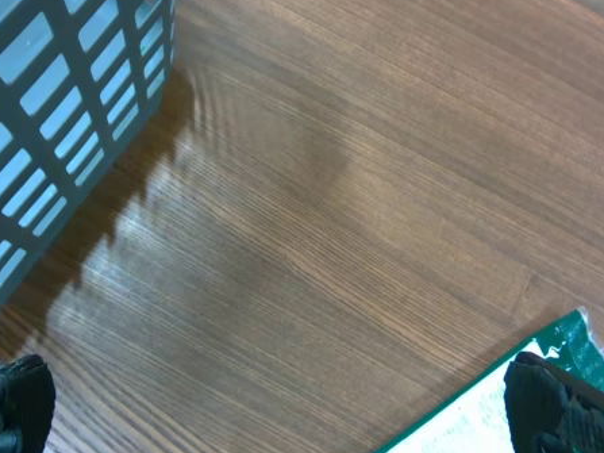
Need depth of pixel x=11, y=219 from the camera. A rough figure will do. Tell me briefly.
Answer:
About 0.20 m from the camera.
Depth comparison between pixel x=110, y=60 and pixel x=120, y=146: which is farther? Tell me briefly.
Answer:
Probably pixel x=120, y=146.
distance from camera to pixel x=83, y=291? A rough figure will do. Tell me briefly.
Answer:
Pixel x=83, y=291 sits about 0.28 m away.
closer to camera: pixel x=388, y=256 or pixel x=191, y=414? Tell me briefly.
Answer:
The closer one is pixel x=191, y=414.
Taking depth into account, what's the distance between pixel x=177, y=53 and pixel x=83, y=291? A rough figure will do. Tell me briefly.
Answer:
About 0.20 m apart.
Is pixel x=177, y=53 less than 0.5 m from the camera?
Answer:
Yes.
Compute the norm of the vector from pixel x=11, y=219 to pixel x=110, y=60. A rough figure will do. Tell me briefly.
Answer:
Best guess: 0.09 m.
